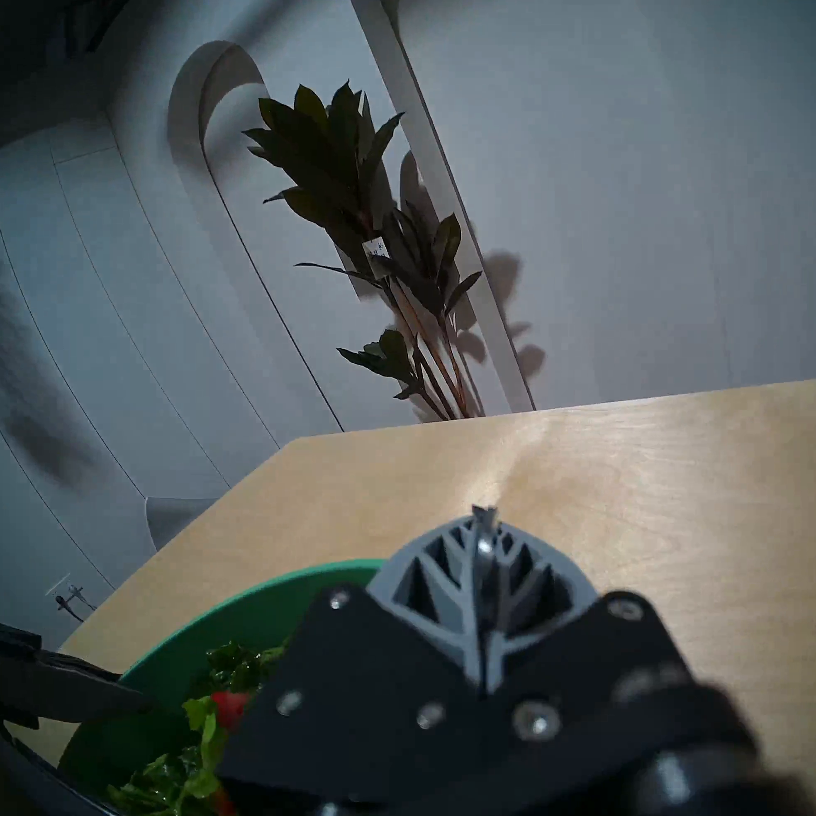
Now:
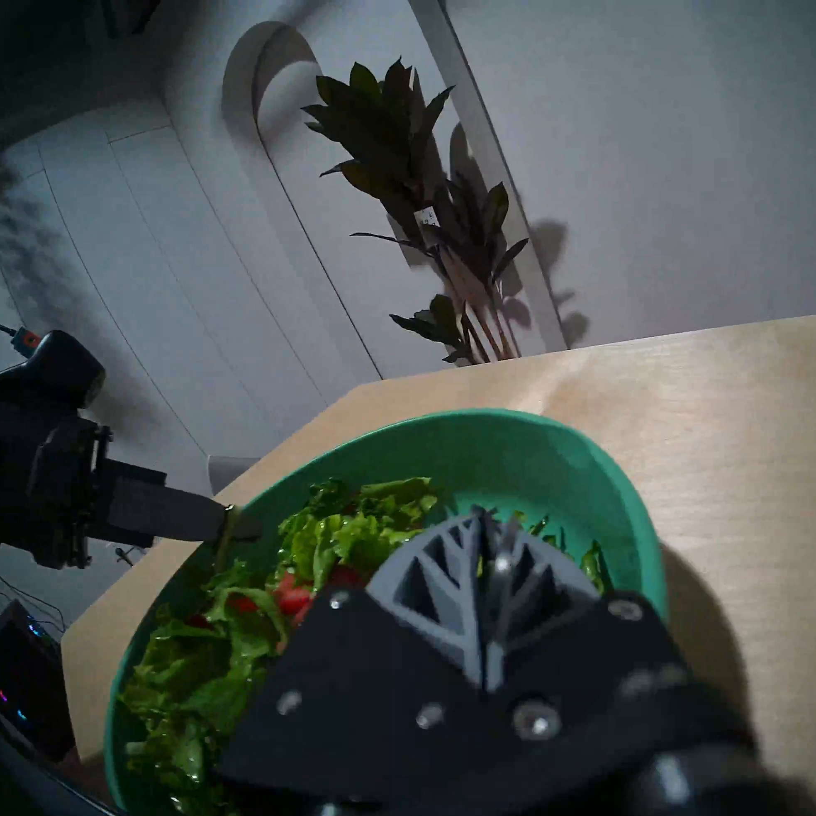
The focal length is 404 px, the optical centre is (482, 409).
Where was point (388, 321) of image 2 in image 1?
[336, 355]
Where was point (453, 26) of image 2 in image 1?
[405, 50]
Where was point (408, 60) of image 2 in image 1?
[356, 85]
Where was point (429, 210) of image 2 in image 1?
[378, 240]
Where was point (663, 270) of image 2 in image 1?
[618, 303]
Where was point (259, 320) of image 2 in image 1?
[201, 352]
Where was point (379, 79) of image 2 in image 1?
[326, 103]
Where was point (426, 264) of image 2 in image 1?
[375, 296]
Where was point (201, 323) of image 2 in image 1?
[140, 356]
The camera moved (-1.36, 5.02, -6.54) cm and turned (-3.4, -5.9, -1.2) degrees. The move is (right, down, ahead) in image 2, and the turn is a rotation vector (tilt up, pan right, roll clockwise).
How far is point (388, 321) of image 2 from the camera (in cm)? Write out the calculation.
In image 1: (336, 355)
Lens distortion: small
With the camera's turn undone = (336, 355) rotated by (3.4, 5.9, 1.2) degrees = (382, 330)
Disparity in y = 330 − 321 = 9 px, too small to triangulate
Depth by eye ≈ 223.7 cm
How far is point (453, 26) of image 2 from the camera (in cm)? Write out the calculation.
In image 1: (405, 50)
Lens distortion: too large to triangulate
Depth by eye ≈ 124.0 cm
